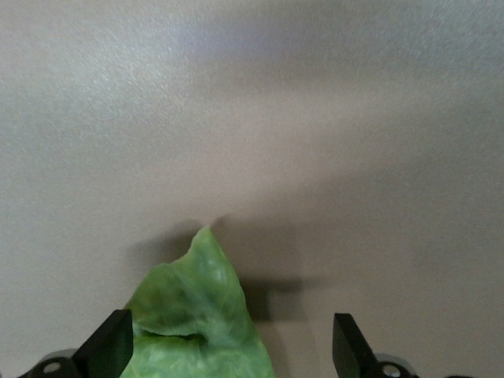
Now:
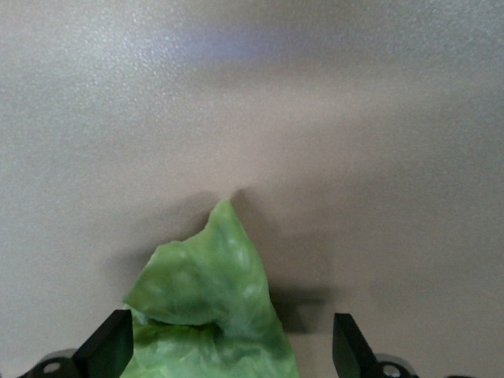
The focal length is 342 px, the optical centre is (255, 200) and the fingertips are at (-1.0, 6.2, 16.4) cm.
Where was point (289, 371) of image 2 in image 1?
[267, 375]
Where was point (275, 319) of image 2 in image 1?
[251, 328]
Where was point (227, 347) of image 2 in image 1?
[211, 355]
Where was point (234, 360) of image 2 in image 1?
[217, 366]
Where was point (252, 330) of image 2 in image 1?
[232, 339]
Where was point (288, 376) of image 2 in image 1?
out of view
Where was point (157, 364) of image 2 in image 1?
[150, 371]
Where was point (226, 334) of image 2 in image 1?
[210, 342]
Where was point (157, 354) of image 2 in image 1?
[150, 362]
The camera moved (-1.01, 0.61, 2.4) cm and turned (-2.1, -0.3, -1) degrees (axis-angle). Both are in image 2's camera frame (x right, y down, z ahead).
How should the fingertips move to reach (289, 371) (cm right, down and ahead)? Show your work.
Match in image 1: (267, 375)
Lens distortion: small
Without the rotation = (267, 375) rotated by (2.1, 0.3, 1) degrees = (266, 360)
Shift in x = 266 - 289 = -23 px
Pixels from centre = 266 - 255 = 11 px
Depth = (focal length × move right - pixels from centre × move ahead) / shift = (342 × (-1.01) - 11 × 2.4) / (-23) = (-345.42 - 26.4) / (-23) = -371.82 / (-23) = 16.2 cm
Right of the camera = (x - centre x) × depth / focal length = (289 - 255) × 16.2 / 342 = 1.6 cm
Down from the camera = (y - centre y) × depth / focal length = (371 - 200) × 16.2 / 342 = 8.1 cm
From the fingertips = (right, down, depth) - fingertips = (1.6, 8.1, 16.2) - (-1.0, 6.2, 16.4) = (2.6, 1.9, -0.2) cm
Between the fingers? no
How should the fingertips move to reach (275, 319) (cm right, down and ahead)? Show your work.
Match in image 1: (251, 328)
Lens distortion: small
Without the rotation = (251, 328) rotated by (2.1, 0.3, 1) degrees = (251, 314)
Shift in x = 251 - 275 = -24 px
Pixels from centre = 251 - 255 = -4 px
Depth = (focal length × move right - pixels from centre × move ahead) / shift = (342 × (-1.01) - (-4) × 2.4) / (-24) = (-345.42 - (-9.6)) / (-24) = -335.82 / (-24) = 14.0 cm
Right of the camera = (x - centre x) × depth / focal length = (275 - 255) × 14.0 / 342 = 0.8 cm
Down from the camera = (y - centre y) × depth / focal length = (319 - 200) × 14.0 / 342 = 4.9 cm
From the fingertips = (right, down, depth) - fingertips = (0.8, 4.9, 14.0) - (-1.0, 6.2, 16.4) = (1.8, -1.3, -2.4) cm
Between the fingers? maybe
